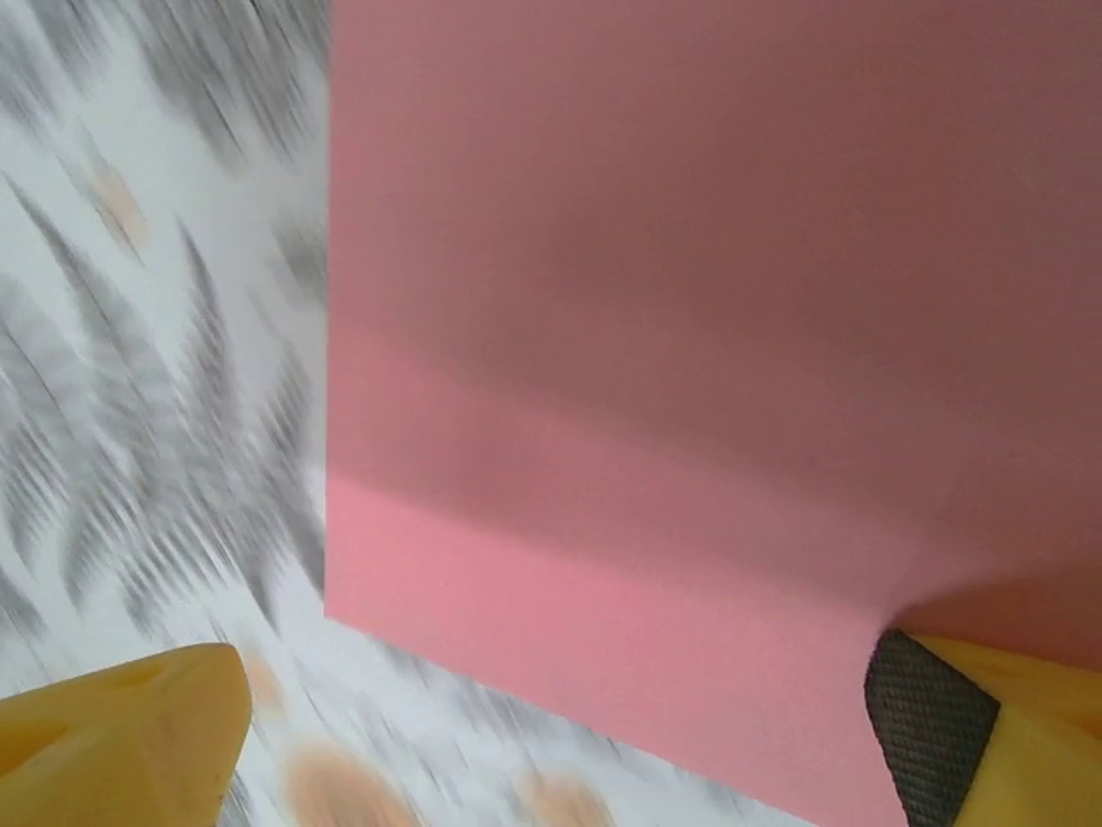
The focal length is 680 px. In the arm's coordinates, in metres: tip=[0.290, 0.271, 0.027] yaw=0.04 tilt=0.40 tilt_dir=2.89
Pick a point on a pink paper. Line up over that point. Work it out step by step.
Pink paper: pixel (717, 343)
Going straight down, the gripper lands at: (600, 606)
Error right in the image ~ 0.016 m
Error up in the image ~ 0.044 m
Image right, in the arm's axes = (cos(yaw), sin(yaw)) = (cos(0.04), sin(0.04)) = (0.999, 0.040)
Image up, in the arm's axes = (-sin(yaw), cos(yaw)) = (-0.040, 0.999)
Move = error right * image right + error up * image up = 0.016 * (0.999, 0.040) + 0.044 * (-0.040, 0.999) = (0.014, 0.045) m
Goal = tip + move = (0.290, 0.271) + (0.014, 0.045) = (0.304, 0.316) m
Length of the move = sqrt(0.014**2 + 0.045**2) = 0.047 m
Lined up already (within 0.02 m)? 0.047 >= 0.02, so no
